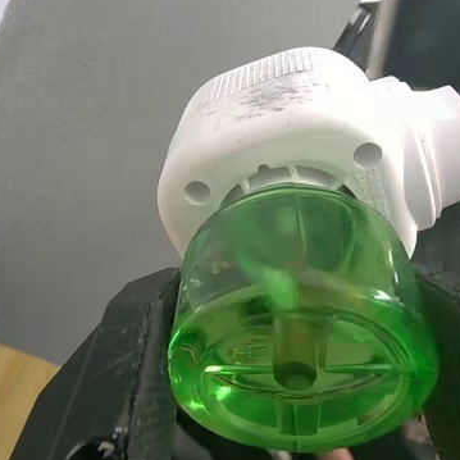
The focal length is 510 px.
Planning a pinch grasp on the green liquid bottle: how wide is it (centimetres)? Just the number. 3.7
